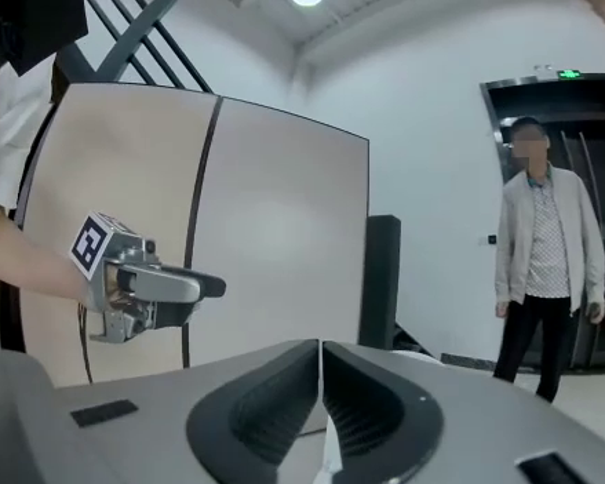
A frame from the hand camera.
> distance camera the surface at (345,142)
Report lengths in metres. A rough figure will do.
1.14 metres
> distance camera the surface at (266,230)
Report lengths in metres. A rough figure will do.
0.96 metres
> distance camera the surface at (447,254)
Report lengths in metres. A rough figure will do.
1.92 metres
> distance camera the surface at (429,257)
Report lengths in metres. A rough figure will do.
2.05 metres
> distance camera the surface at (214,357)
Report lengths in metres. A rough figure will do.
0.85 metres
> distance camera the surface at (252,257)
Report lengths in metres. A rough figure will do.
0.94 metres
